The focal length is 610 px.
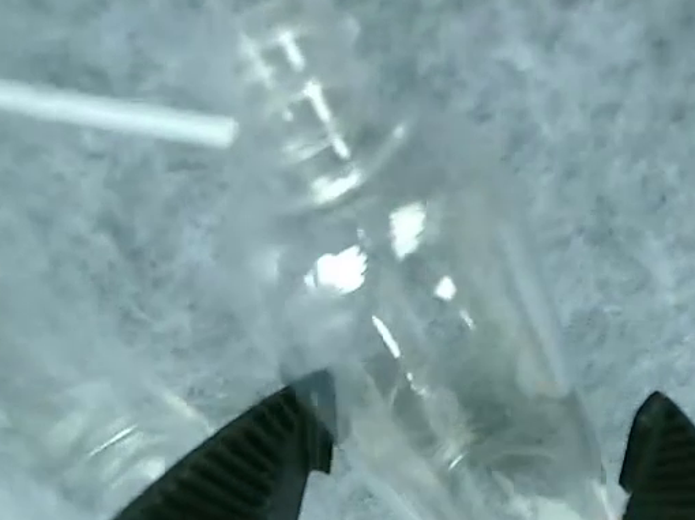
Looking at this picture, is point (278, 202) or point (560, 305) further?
point (560, 305)

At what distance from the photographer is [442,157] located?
0.341 ft

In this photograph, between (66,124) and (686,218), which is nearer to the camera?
(66,124)

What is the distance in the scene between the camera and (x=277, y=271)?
0.365 ft

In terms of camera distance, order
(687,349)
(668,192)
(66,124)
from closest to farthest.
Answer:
(66,124) → (668,192) → (687,349)

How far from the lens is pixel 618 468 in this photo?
0.148m

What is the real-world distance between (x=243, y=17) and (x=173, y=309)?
52 mm

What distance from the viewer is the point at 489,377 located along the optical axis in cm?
12.5

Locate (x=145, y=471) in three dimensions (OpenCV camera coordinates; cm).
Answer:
(-4.3, 4.5, 13.3)

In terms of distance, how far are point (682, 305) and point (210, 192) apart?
10.2cm

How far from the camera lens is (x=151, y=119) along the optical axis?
0.095 m

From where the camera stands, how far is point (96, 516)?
137mm

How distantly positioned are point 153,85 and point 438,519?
4.60 inches

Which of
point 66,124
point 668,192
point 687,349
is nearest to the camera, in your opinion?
point 66,124

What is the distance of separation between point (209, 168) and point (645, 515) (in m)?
0.083

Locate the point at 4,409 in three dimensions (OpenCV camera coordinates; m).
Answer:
(-0.065, 0.028, 0.119)

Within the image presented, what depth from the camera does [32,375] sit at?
116 mm

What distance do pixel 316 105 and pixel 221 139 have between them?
0.016 metres

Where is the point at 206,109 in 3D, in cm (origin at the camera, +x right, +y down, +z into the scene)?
(-2.1, -2.3, 9.5)

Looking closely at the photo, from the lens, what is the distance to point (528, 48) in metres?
0.096

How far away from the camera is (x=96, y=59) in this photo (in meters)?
0.090

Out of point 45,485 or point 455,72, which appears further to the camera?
point 45,485

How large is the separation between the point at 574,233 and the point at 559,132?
2.2cm
